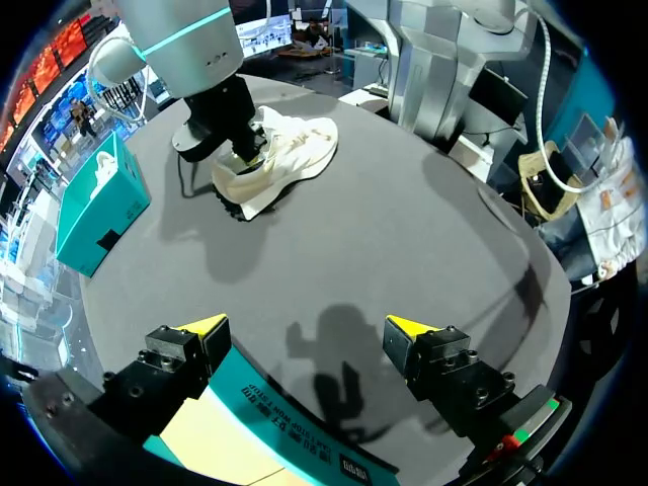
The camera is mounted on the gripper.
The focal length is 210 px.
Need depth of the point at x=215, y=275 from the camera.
I'd estimate 13.2 inches.
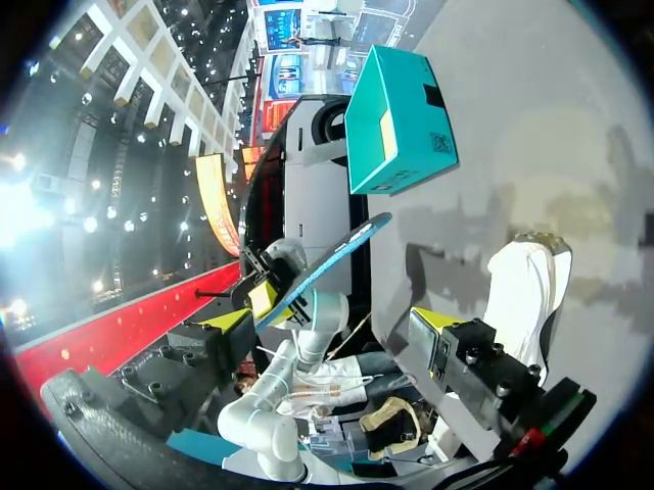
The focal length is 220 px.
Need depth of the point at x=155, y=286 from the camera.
I'd estimate 173.9 inches.
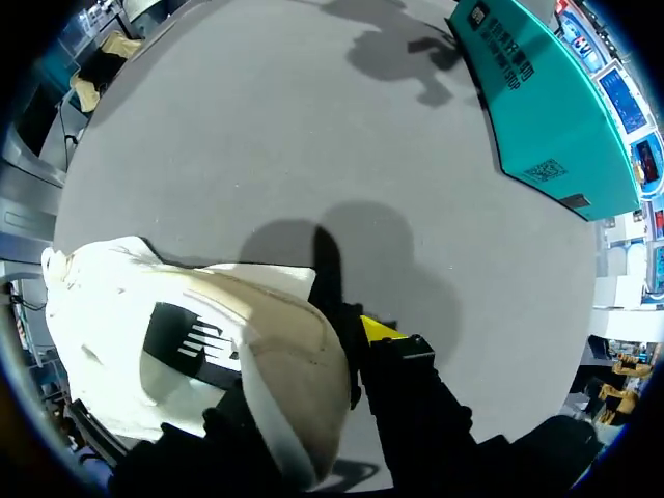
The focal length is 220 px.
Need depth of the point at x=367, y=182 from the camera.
I'd estimate 6.3 inches.
